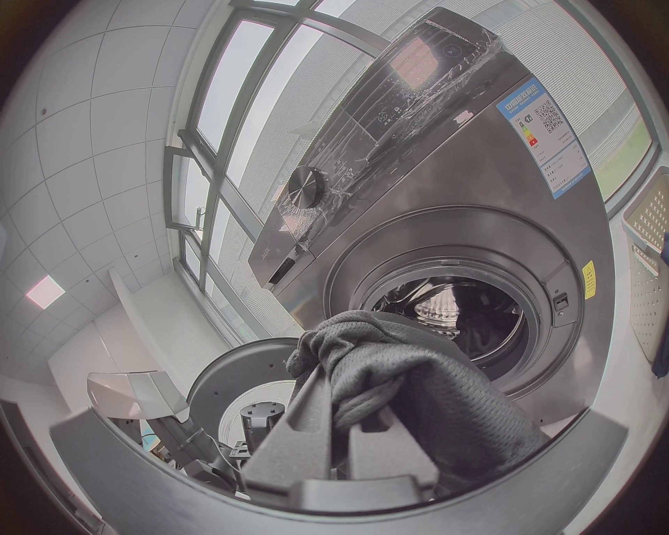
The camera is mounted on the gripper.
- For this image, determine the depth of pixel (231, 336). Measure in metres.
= 3.124
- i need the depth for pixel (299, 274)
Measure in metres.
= 0.340
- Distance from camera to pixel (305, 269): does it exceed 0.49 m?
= no
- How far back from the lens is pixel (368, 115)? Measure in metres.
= 0.158
